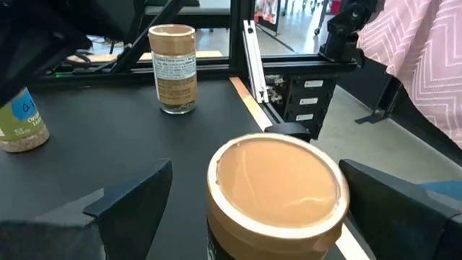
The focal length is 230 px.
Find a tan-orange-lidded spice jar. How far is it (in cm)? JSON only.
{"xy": [172, 37], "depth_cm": 28.2}
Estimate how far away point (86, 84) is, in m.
0.399
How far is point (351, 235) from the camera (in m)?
0.195
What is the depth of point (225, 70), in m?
0.457
